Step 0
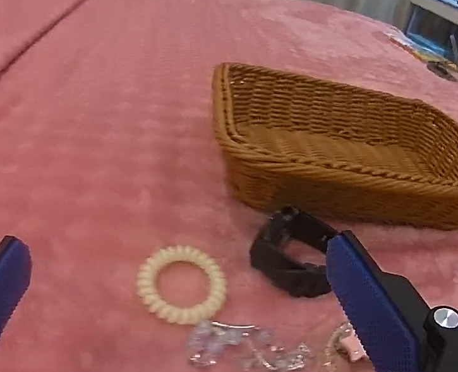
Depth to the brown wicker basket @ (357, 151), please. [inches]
15.8
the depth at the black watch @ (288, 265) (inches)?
9.3
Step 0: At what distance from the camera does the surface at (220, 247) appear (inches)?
10.4
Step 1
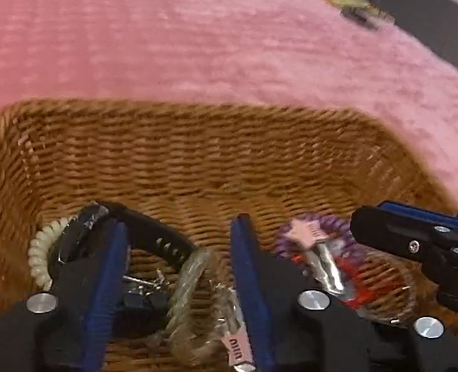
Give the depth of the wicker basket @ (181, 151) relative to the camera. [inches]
9.8
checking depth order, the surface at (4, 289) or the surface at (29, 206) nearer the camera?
surface at (4, 289)
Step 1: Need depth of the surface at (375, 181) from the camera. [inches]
11.3
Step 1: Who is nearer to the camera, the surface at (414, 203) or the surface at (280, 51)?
surface at (414, 203)
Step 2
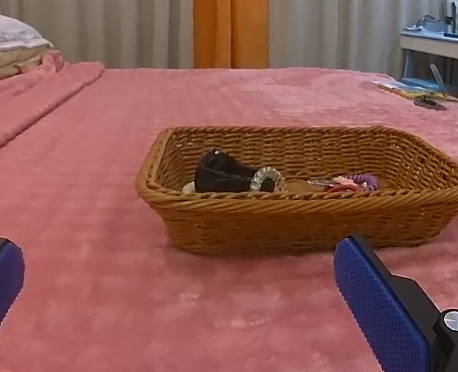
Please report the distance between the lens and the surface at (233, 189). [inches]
12.4
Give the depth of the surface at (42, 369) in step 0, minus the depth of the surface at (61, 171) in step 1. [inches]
-2.5
